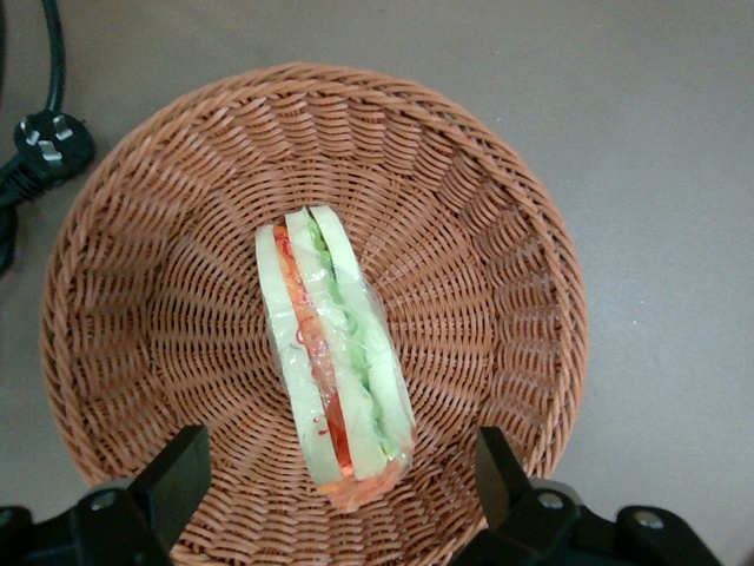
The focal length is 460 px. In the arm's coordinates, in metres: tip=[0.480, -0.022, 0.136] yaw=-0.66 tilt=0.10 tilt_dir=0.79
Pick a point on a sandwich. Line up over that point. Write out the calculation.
Sandwich: pixel (332, 357)
Where the gripper would land: (348, 419)
Gap right in the image ≈ -0.007 m
Gap up in the image ≈ 0.021 m
Image right, in the arm's axes = (cos(yaw), sin(yaw)) = (cos(-0.66), sin(-0.66)) = (0.790, -0.613)
Image up, in the arm's axes = (-sin(yaw), cos(yaw)) = (0.613, 0.790)
Move = gap right × image right + gap up × image up = -0.007 × (0.790, -0.613) + 0.021 × (0.613, 0.790) = (0.007, 0.021) m
Goal = tip + move = (0.480, -0.022) + (0.007, 0.021) = (0.487, -0.001) m
Distance to move = √(0.007² + 0.021²) = 0.022 m
Lined up before the move (within 0.02 m)? 0.022 ≥ 0.02, so no
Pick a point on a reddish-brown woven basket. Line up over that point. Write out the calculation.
Reddish-brown woven basket: pixel (495, 271)
Where the gripper would land: (348, 419)
Gap right in the image ≈ 0.085 m
Gap up in the image ≈ 0.056 m
Image right, in the arm's axes = (cos(yaw), sin(yaw)) = (cos(-0.66), sin(-0.66)) = (0.790, -0.613)
Image up, in the arm's axes = (-sin(yaw), cos(yaw)) = (0.613, 0.790)
Move = gap right × image right + gap up × image up = 0.085 × (0.790, -0.613) + 0.056 × (0.613, 0.790) = (0.101, -0.008) m
Goal = tip + move = (0.480, -0.022) + (0.101, -0.008) = (0.581, -0.030) m
Distance to move = √(0.101² + (-0.008)²) = 0.101 m
Lined up before the move (within 0.02 m)? 0.101 ≥ 0.02, so no
